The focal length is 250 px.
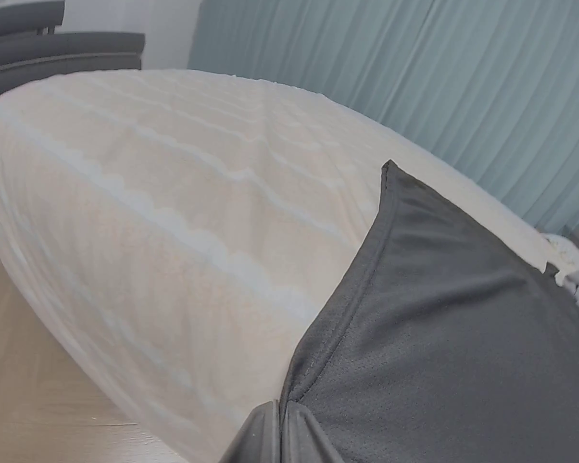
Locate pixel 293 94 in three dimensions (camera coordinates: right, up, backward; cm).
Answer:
(1.4, 46.2, -80.8)

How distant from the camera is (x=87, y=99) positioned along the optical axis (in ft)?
0.81

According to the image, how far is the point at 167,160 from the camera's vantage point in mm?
182

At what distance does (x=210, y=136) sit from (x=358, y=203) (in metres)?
0.16

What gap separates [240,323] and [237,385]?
3.3cm

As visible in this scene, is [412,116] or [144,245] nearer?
[144,245]

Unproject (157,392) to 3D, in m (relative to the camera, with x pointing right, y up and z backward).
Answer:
(-0.097, -0.113, -0.143)

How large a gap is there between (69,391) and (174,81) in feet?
2.10

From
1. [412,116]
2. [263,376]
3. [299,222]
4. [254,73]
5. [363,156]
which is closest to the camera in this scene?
[263,376]

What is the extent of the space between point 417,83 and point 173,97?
5.104ft

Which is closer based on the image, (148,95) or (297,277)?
(297,277)

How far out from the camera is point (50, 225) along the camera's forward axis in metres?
0.14

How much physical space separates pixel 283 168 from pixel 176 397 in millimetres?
213

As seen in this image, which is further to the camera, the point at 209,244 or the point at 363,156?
the point at 363,156

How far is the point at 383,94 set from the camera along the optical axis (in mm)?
1473

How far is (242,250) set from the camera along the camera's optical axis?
0.13m

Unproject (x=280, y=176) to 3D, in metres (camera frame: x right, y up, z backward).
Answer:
(-0.008, 0.049, -0.223)

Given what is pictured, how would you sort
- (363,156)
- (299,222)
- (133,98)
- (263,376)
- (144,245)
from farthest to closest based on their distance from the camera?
1. (363,156)
2. (133,98)
3. (299,222)
4. (144,245)
5. (263,376)

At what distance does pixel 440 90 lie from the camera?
4.305 ft

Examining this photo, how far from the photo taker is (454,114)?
133.1 centimetres

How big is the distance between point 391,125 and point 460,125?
433 millimetres

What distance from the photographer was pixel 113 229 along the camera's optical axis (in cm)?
12.7

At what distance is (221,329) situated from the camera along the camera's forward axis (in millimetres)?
109
